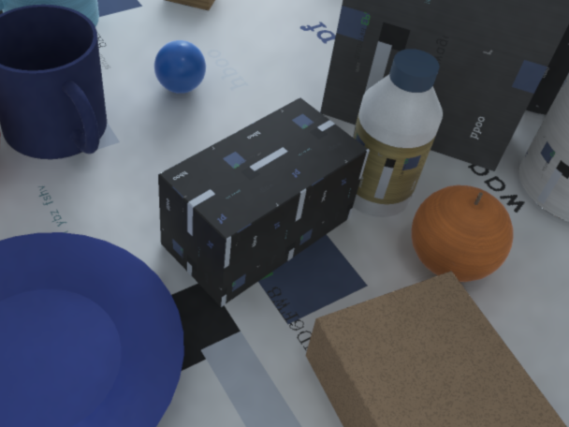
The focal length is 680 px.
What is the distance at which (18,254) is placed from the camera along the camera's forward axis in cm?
45.1

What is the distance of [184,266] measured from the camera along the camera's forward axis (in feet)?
1.55

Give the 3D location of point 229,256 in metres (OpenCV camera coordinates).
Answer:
(-0.034, 0.026, 0.418)

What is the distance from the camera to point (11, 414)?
38.9 cm

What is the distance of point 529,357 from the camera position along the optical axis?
46.2 centimetres

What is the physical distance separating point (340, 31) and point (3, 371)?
13.58 inches

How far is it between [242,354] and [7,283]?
0.534ft

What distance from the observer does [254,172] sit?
0.44 meters

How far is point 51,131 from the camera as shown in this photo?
50.6cm

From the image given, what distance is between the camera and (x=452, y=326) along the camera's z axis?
41.4cm

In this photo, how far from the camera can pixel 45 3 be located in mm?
586

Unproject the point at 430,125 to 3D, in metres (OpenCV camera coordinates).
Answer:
(0.099, -0.060, 0.466)

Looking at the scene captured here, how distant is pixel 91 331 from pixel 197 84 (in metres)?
0.24

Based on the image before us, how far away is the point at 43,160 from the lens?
52.6cm

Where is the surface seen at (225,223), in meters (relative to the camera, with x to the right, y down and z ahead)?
(-0.036, 0.006, 0.409)

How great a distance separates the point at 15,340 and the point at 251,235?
6.42 inches

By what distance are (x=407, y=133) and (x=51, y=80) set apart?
25.1 centimetres
